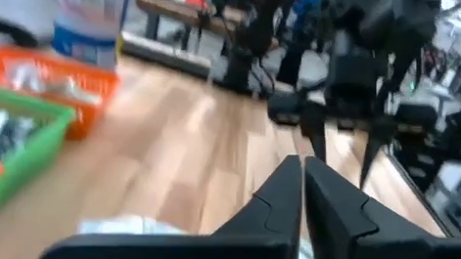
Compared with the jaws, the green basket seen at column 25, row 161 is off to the left.
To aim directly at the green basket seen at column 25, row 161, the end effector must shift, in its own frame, down.
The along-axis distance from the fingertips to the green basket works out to 0.15 m.
